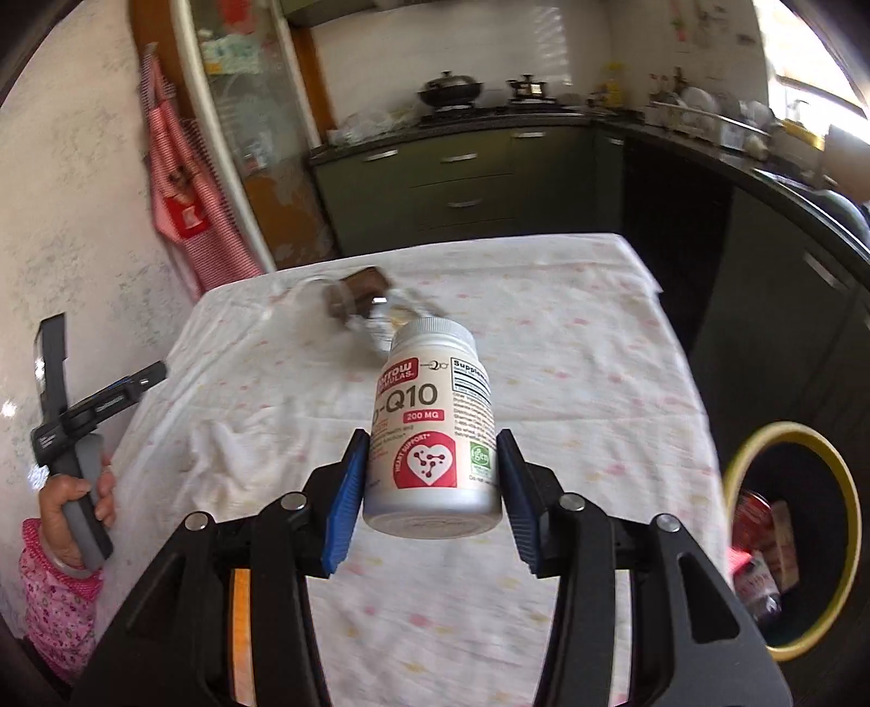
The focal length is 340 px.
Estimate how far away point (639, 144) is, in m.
0.79
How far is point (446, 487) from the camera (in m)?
0.09
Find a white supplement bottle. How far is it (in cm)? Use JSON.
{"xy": [433, 422], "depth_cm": 9.9}
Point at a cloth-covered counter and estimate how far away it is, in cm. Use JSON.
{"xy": [571, 349], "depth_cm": 25.7}
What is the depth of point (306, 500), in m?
0.07
